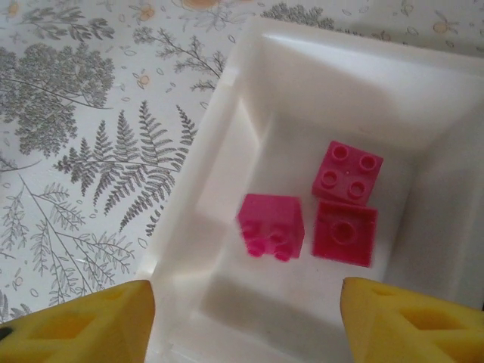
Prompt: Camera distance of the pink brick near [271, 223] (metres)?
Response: ~0.155 m

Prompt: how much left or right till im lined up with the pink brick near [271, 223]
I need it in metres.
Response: 0.013 m right

